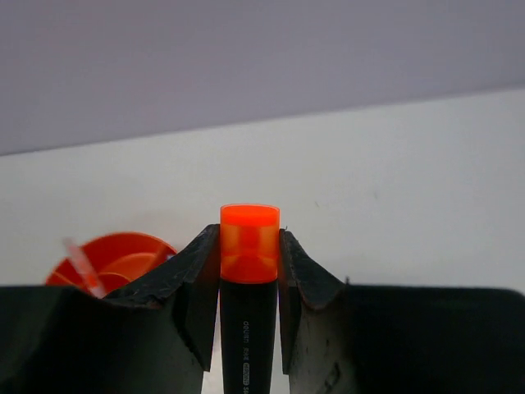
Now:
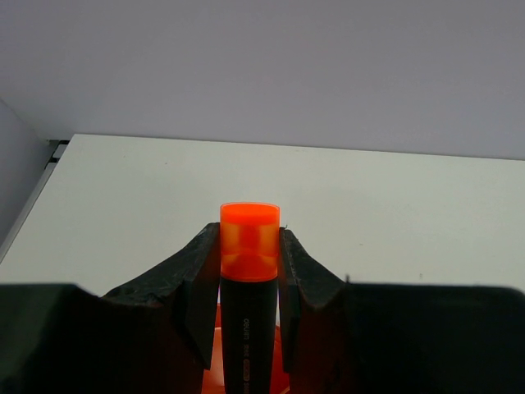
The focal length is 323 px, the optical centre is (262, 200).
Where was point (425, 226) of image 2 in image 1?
[240, 162]
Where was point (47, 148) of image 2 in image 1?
out of view
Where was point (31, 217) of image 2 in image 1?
out of view
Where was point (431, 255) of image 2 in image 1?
[246, 179]
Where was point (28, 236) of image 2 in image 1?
out of view
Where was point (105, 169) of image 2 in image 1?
out of view
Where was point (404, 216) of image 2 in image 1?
[225, 158]
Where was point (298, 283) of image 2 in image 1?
on the gripper
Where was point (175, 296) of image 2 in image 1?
on the gripper
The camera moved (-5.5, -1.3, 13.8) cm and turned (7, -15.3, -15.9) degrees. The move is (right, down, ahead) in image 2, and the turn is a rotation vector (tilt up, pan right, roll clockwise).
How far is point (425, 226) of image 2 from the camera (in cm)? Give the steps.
Same point in image 1: (240, 162)
Lens distortion: small
Without the rotation = (240, 162) rotated by (-7, 15.3, 15.9) degrees = (332, 208)
Disparity in x = 332 − 425 = -93 px
Pixels from centre = 332 − 262 = 70 px
Depth = (focal length × move right − pixels from centre × move ahead) ÷ disparity = (323 × (-5.5) − 70 × 13.8) ÷ (-93) = (-1776.5 − 966) ÷ (-93) = -2742.5 ÷ (-93) = 29.5 cm
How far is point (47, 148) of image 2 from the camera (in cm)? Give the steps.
Same point in image 1: out of view, so can't triangulate
Estimated depth ≈ 42.5 cm
